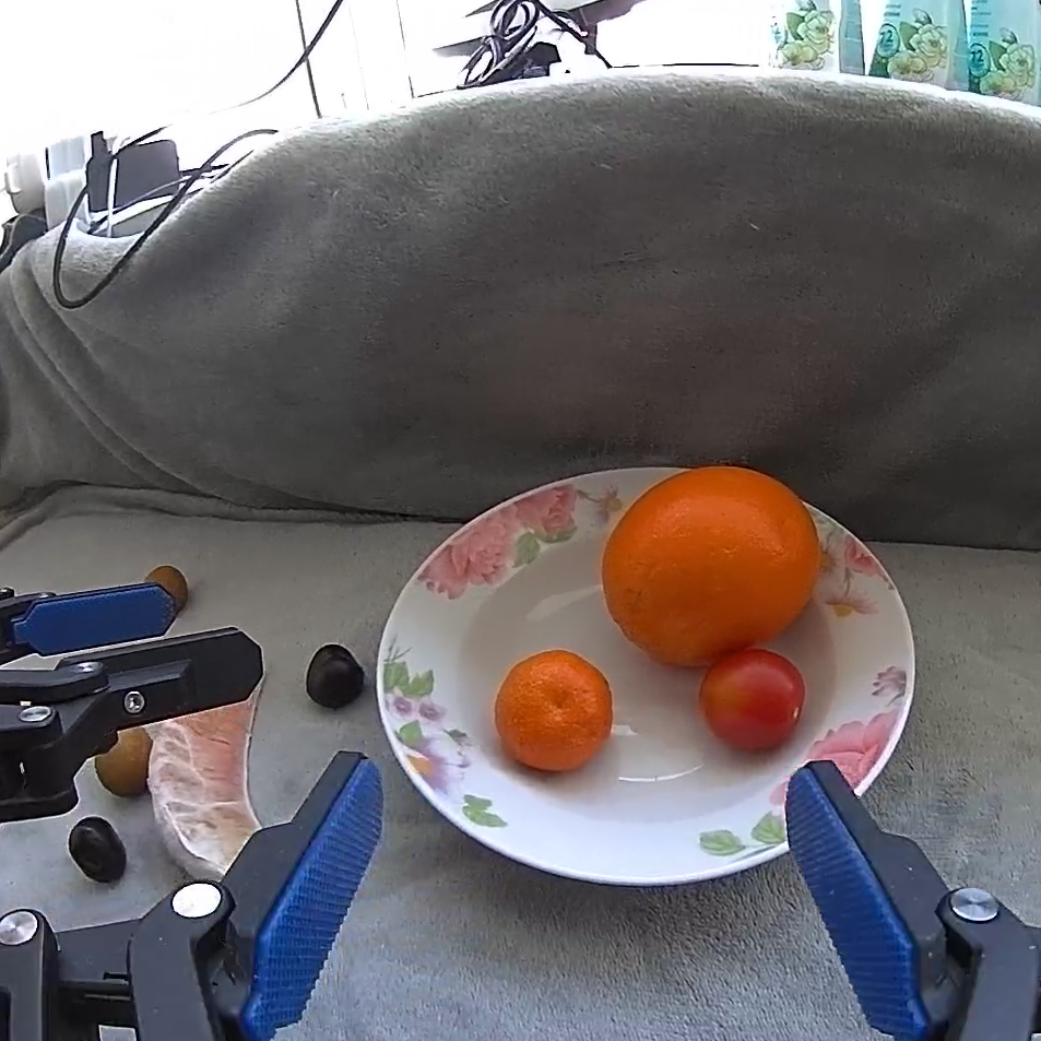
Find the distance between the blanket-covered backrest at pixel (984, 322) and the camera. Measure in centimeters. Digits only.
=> 20
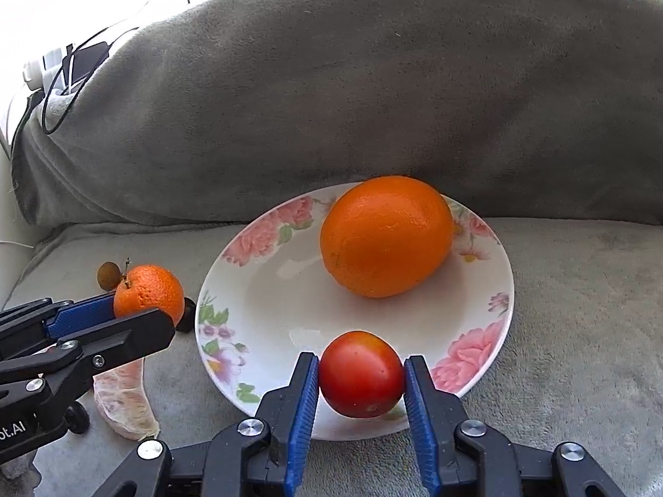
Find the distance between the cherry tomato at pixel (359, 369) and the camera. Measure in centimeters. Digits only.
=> 11
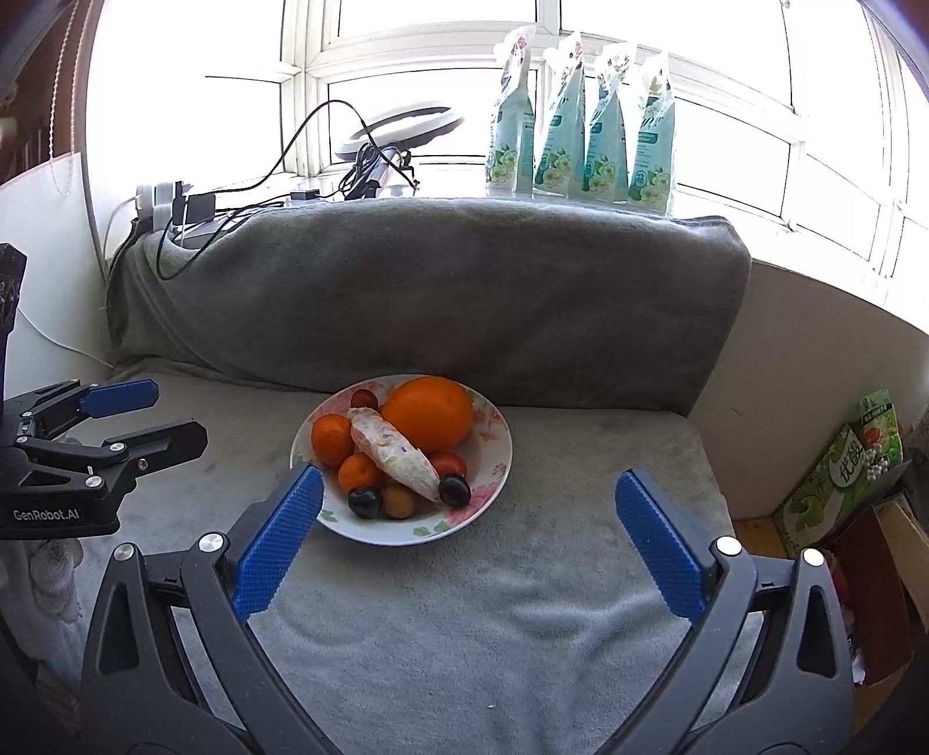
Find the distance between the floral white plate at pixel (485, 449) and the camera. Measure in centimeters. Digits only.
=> 28
